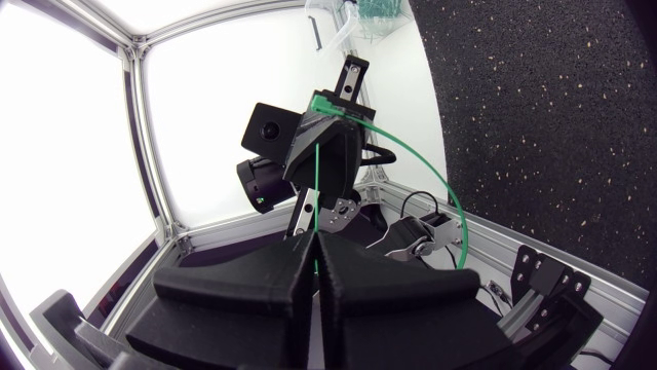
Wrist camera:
From the viewpoint of this photo, the surface at <151, 247> is 56.6cm away.
Relative to the camera, the surface at <274, 217> sits at a depth of 74.3cm.
The surface at <267, 44> has a depth from the camera of 69.3cm.
Seen from the camera, the surface at <228, 156> lies further off than the surface at <311, 116> by about 58.0cm.
The surface at <432, 282> sits 3.9cm from the camera.
